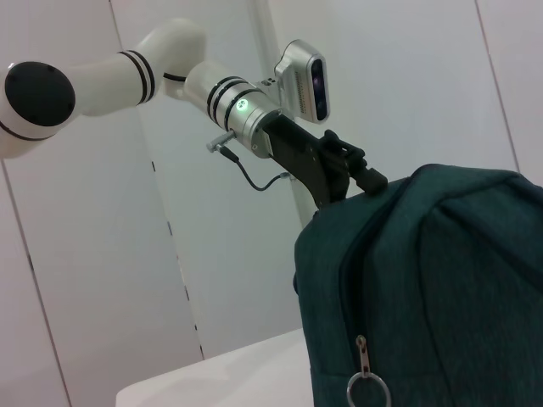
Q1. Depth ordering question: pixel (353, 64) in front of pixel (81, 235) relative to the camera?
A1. yes

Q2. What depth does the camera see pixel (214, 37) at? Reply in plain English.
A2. That's 4.5 ft.

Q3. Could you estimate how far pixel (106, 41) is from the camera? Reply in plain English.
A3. It's about 4.5 ft away.

